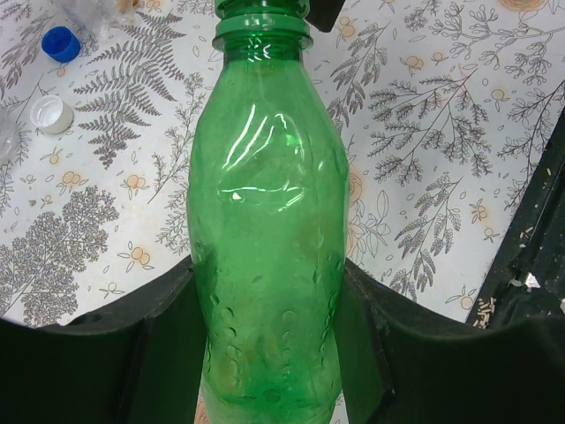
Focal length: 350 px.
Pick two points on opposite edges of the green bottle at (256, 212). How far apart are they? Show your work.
Real span ≈ 4.9 cm
Endpoints: (188, 212), (346, 212)
Span in the image = 346 - 188 = 158 px
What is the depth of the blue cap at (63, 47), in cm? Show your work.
Real span ≈ 3.3 cm
Endpoints: (48, 32), (74, 58)
Span in the image = √((74 - 48)² + (58 - 32)²) = 37 px
Depth = focal length × real span / span in the image = 350 × 3.3 / 37 = 31.2 cm
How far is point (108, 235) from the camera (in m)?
0.28
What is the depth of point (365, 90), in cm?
27.7
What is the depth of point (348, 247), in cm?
25.0
